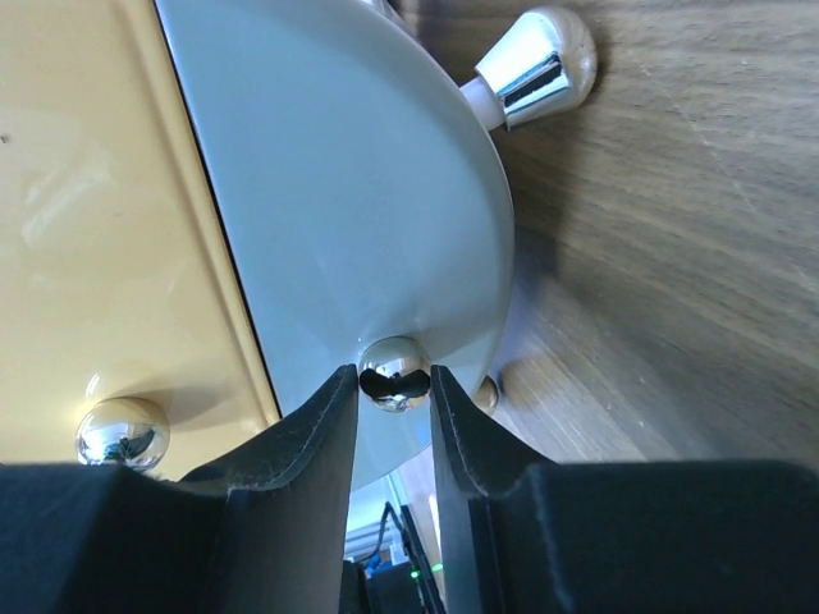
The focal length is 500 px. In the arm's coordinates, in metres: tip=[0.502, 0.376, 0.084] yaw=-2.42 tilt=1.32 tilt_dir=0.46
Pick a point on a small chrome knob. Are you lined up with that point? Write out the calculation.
Small chrome knob: pixel (126, 431)
Spot straight below the gripper: (578, 340)
Error right in the image ≈ -0.005 m
Error up in the image ≈ -0.007 m
Image right, in the arm's axes = (cos(yaw), sin(yaw)) = (cos(-2.42), sin(-2.42)) = (-0.751, -0.661)
Image up, in the arm's axes = (-sin(yaw), cos(yaw)) = (0.661, -0.751)
Move = error right * image right + error up * image up = -0.005 * (-0.751, -0.661) + (-0.007) * (0.661, -0.751) = (-0.001, 0.009) m
Target = tip + move = (0.502, 0.376) + (-0.001, 0.009) = (0.501, 0.385) m
Length of the move = sqrt((-0.001)^2 + 0.009^2) = 0.009 m
Lined up (within 0.02 m)? 0.009 < 0.02, so yes
